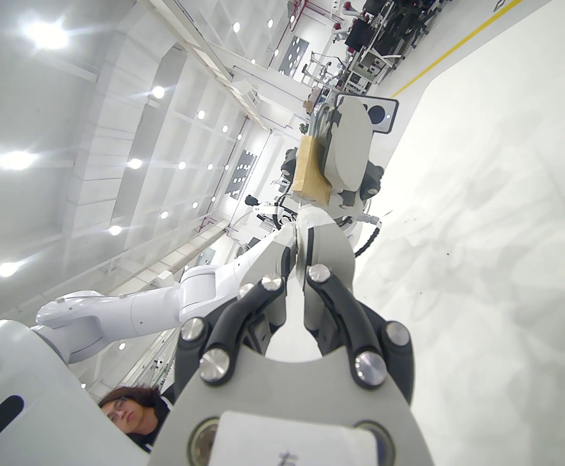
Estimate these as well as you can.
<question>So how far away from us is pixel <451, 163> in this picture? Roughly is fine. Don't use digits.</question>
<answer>thirty-two centimetres</answer>
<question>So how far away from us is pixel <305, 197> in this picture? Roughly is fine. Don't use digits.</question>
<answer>thirteen centimetres</answer>
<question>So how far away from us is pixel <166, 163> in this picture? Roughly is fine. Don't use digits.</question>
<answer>four hundred thirty-five centimetres</answer>
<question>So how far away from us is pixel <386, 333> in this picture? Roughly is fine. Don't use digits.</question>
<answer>seven centimetres</answer>
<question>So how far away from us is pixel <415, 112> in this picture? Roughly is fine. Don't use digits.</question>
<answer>fifty-two centimetres</answer>
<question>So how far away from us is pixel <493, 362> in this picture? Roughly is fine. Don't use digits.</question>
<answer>sixteen centimetres</answer>
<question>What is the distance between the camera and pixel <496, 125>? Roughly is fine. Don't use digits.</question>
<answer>twenty-six centimetres</answer>
